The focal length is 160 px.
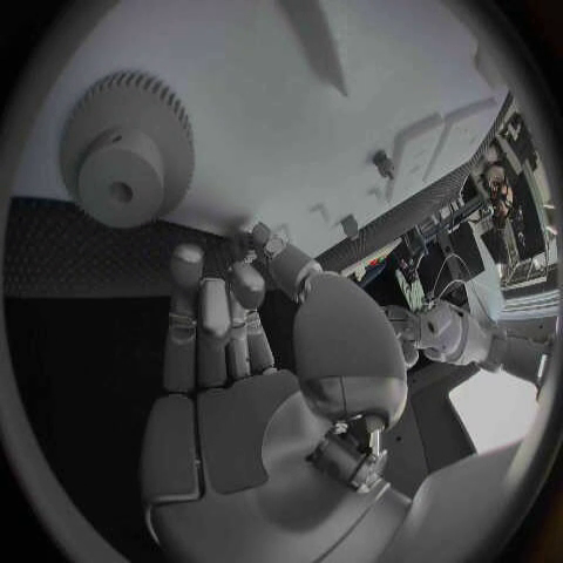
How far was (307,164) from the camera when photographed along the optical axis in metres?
0.093

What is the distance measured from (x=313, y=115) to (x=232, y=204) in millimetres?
68

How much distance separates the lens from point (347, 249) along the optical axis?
0.353 m

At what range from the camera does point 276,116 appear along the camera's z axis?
5.9cm

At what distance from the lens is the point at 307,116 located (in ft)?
0.206

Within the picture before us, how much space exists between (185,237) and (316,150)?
10.8 centimetres

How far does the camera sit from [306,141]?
7.6 cm

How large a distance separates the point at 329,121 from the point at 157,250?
5.63 inches

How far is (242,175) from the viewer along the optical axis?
3.26 inches

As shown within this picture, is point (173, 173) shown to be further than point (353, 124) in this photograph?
No

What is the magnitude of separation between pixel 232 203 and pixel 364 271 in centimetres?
170.4

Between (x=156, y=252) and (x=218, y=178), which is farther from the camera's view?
(x=156, y=252)

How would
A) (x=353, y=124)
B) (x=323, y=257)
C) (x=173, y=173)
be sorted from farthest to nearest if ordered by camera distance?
(x=323, y=257) > (x=353, y=124) > (x=173, y=173)

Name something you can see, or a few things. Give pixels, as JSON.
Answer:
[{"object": "large gear", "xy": [122, 146]}]

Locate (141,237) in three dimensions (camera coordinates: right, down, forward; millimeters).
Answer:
(-99, -25, 87)

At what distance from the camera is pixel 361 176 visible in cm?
12.0

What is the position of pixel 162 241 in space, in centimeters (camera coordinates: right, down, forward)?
(-8.9, -2.5, 10.2)

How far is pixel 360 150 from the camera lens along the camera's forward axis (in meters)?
0.092
